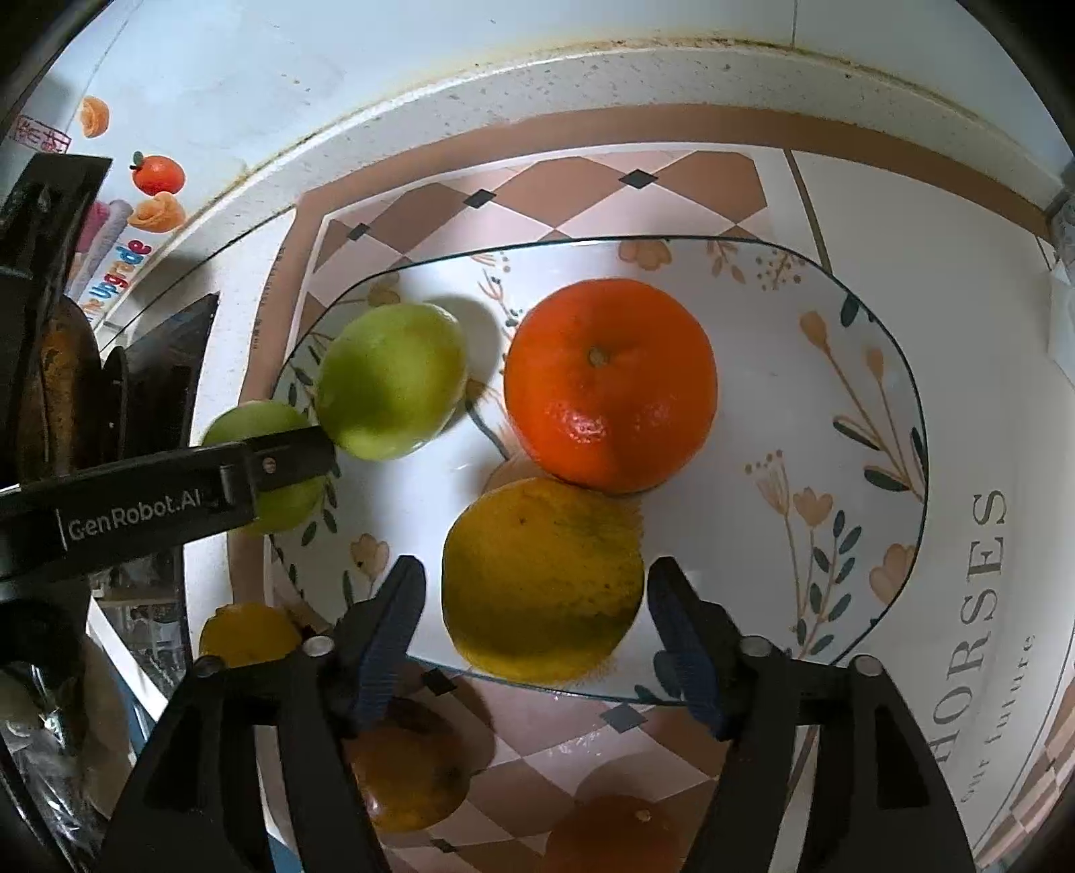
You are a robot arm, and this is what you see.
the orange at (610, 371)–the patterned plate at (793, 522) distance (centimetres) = 9
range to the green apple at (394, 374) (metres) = 0.13
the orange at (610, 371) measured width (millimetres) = 60
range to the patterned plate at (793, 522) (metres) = 0.12
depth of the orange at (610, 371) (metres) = 0.10
